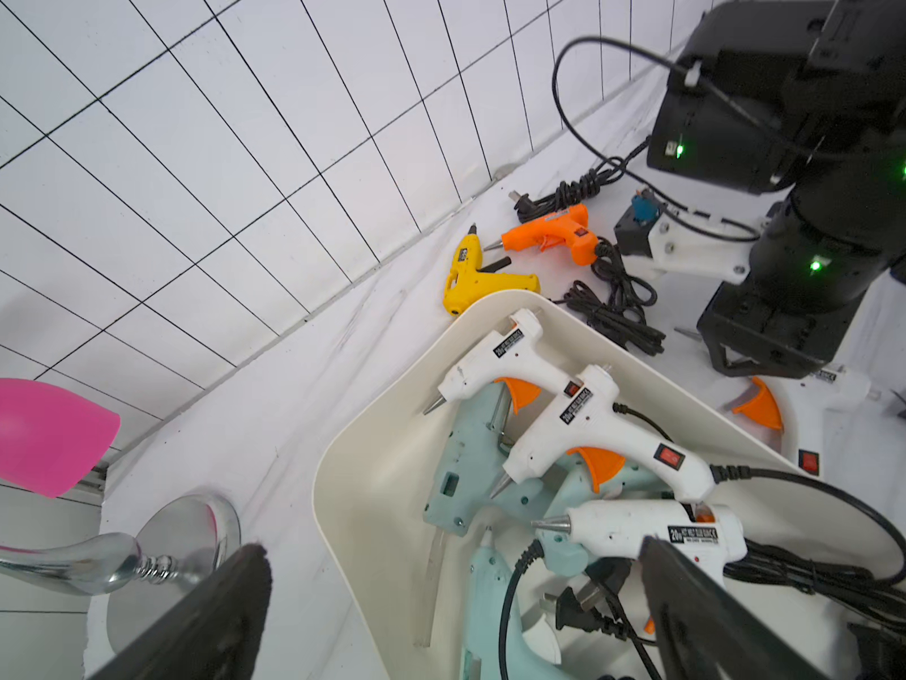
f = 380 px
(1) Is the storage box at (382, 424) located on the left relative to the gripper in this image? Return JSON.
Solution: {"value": true}
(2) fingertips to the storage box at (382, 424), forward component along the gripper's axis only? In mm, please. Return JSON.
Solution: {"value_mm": 212}
